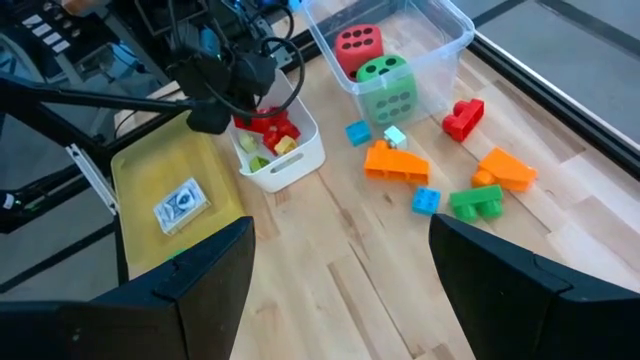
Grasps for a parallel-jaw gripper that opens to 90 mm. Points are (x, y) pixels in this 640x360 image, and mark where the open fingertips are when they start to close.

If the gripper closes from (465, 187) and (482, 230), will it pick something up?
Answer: Yes

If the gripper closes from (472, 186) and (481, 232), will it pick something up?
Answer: Yes

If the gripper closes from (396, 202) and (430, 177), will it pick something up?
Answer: No

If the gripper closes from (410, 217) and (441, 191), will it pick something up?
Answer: Yes

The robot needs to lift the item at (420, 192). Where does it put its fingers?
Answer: [[407, 215], [444, 192]]

